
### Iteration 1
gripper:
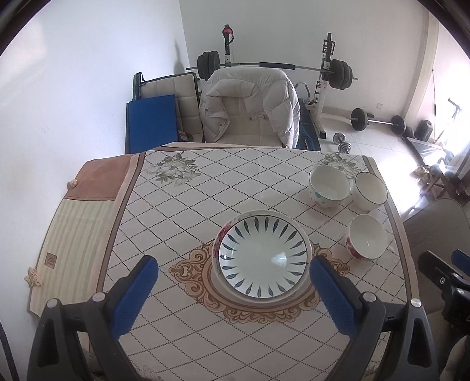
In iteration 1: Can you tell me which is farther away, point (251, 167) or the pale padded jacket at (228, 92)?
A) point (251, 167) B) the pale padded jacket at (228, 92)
B
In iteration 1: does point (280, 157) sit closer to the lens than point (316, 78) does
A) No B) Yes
B

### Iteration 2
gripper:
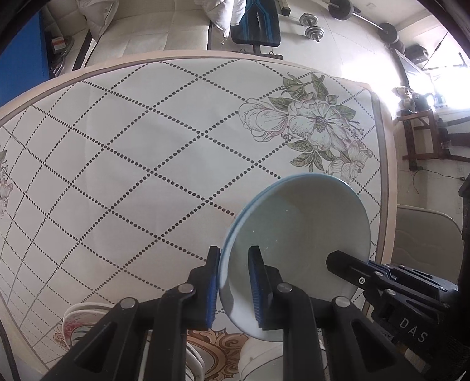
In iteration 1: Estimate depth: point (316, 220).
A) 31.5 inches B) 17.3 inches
B
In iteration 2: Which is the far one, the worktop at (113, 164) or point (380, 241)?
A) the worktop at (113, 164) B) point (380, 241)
B
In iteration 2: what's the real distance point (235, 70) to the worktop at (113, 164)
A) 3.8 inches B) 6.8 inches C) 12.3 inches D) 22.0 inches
B
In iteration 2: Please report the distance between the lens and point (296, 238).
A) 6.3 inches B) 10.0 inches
A
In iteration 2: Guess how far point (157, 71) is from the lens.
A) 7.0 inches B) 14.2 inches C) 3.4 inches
A
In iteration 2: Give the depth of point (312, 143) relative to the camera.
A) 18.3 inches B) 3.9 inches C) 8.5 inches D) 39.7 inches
C
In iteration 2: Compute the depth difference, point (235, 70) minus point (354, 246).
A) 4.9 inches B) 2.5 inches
B
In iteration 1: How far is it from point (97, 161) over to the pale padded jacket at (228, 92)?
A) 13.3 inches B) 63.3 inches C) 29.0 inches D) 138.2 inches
C
